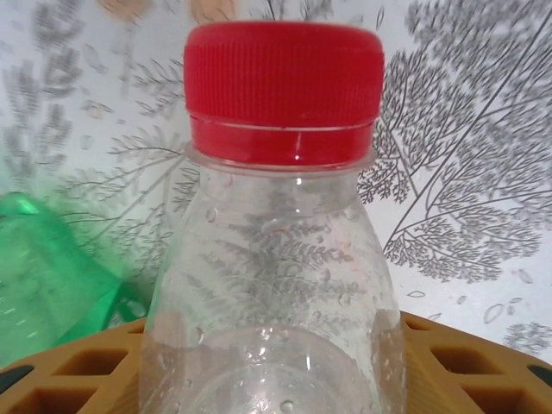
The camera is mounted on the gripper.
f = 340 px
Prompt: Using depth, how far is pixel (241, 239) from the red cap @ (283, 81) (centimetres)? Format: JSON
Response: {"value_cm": 3.2}

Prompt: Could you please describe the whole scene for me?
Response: A clear plastic bottle with a screw-on lid fills the middle of the view, with gripper fingers visible on both sides near the bottom. Behind it is a pale surface printed with dark, branching plant patterns. Another translucent plastic object is partly visible at the left.

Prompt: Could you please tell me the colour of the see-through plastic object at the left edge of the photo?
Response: Green.

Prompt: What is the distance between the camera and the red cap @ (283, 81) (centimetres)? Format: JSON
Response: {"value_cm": 6.0}

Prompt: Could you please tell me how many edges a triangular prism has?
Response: Nine edges.

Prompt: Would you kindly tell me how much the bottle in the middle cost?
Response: I can't tell its price from the photo.

